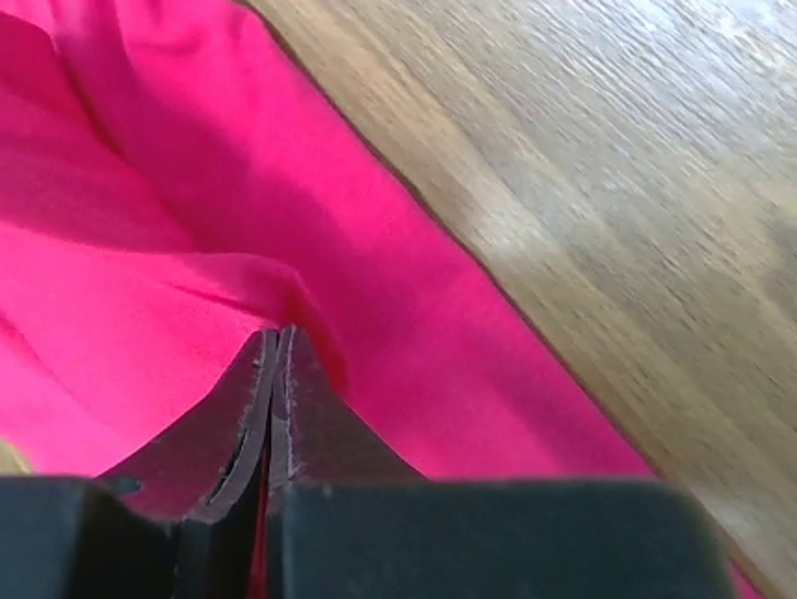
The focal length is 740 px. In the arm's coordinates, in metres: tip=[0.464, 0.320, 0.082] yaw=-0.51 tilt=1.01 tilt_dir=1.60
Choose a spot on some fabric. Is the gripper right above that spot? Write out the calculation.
Fabric: pixel (99, 75)
Where the gripper would land: (390, 318)
Gap right in the picture ≈ -0.094 m
Gap up in the picture ≈ 0.068 m
Picture right, in the arm's axes = (cos(yaw), sin(yaw)) = (cos(-0.51), sin(-0.51)) = (0.873, -0.488)
Picture up, in the arm's axes = (-sin(yaw), cos(yaw)) = (0.488, 0.873)
Move = gap right × picture right + gap up × picture up = -0.094 × (0.873, -0.488) + 0.068 × (0.488, 0.873) = (-0.049, 0.105) m
Target = tip + move = (0.464, 0.320) + (-0.049, 0.105) = (0.415, 0.425) m
Distance to move = √((-0.049)² + 0.105²) = 0.116 m
Lined up (within 0.02 m)? 0.116 ≥ 0.02, so no
